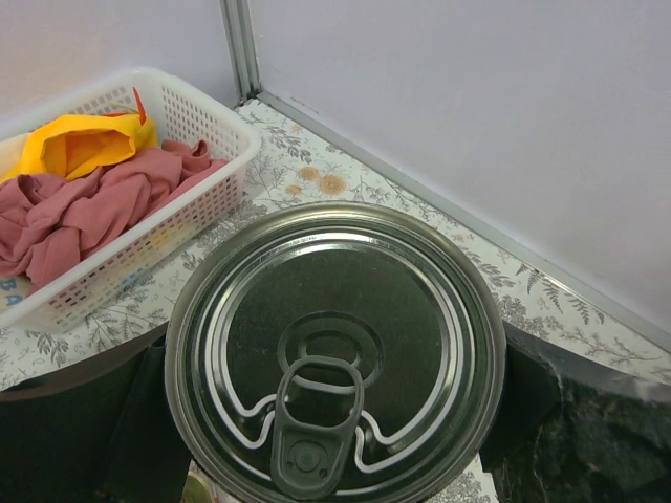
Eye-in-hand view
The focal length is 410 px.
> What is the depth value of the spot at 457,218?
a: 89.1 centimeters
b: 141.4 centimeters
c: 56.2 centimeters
c
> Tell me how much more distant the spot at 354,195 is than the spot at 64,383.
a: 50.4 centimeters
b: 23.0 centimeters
a
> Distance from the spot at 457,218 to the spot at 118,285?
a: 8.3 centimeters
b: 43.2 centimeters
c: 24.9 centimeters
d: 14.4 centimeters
b
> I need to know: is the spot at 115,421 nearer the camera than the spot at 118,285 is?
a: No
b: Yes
b
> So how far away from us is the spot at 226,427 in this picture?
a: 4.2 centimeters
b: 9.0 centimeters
b
